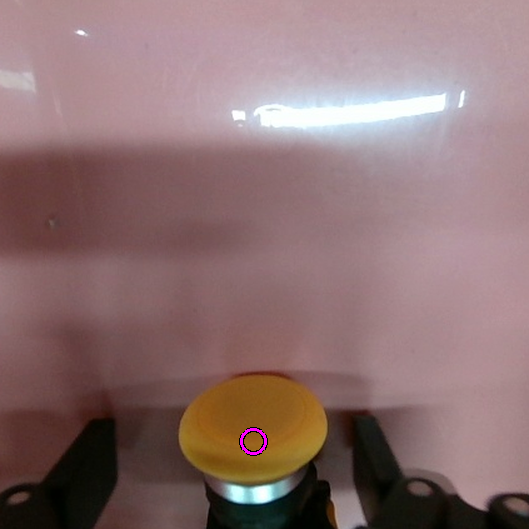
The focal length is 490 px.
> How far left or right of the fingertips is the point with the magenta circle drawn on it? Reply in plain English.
Best guess: 0.7 centimeters to the right.
